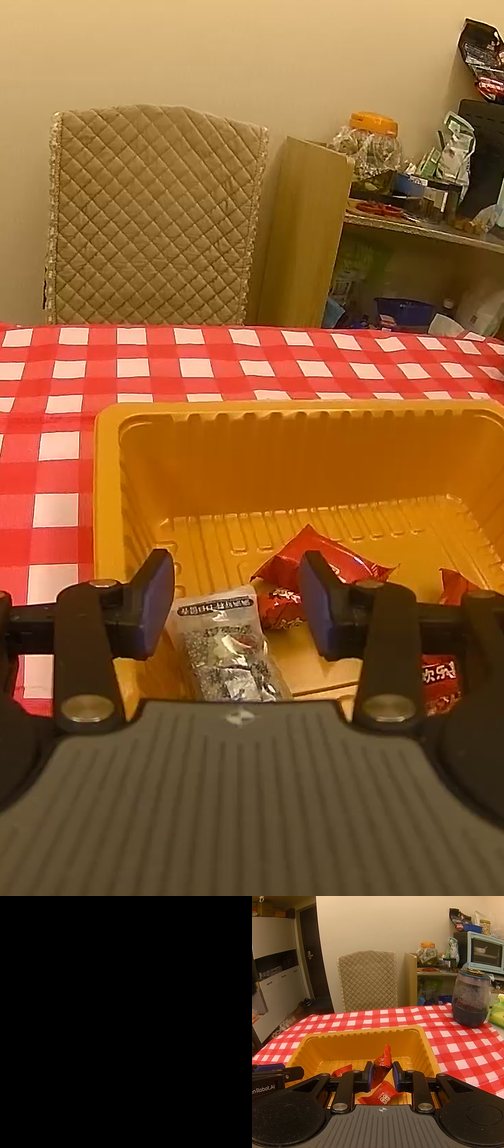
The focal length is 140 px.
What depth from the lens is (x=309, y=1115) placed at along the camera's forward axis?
46 mm

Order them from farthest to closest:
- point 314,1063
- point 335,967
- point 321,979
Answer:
point 321,979
point 335,967
point 314,1063

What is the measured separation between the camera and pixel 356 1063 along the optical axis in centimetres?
31.9

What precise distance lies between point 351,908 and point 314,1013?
1.946 meters

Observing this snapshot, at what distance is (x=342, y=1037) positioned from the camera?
313mm

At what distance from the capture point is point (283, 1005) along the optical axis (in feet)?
7.090

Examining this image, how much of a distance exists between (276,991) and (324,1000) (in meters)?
1.150

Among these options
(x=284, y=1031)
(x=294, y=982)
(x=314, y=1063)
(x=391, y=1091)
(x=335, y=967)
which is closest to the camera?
(x=391, y=1091)

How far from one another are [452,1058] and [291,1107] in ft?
1.063

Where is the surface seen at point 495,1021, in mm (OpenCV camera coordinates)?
(405, -8, 378)

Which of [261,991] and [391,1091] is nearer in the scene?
[391,1091]

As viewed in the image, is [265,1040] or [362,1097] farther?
[265,1040]

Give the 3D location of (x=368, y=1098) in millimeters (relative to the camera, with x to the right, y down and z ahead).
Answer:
(-16, 126, 214)

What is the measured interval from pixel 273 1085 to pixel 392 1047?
249mm

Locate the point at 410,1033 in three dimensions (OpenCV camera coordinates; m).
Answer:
(0.069, 0.024, 0.302)

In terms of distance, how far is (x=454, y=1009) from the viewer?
1.342ft

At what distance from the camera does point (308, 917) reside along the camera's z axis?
2.211m

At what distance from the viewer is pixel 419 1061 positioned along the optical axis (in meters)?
0.257

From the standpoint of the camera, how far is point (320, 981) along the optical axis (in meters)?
2.943

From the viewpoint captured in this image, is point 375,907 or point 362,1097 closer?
point 362,1097

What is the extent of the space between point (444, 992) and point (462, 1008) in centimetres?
99.2

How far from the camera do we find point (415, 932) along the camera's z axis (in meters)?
1.044

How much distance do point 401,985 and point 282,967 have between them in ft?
7.981
